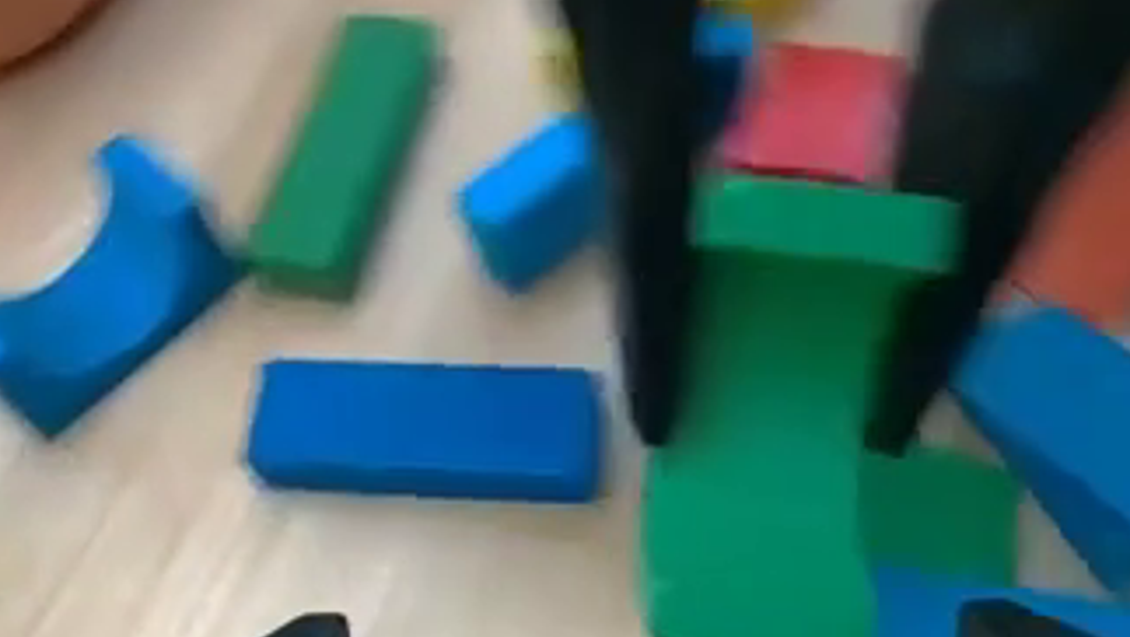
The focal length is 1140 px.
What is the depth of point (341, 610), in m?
0.227
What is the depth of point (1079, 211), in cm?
23.1
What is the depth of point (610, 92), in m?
0.131
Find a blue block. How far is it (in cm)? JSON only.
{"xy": [484, 432], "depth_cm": 22.6}
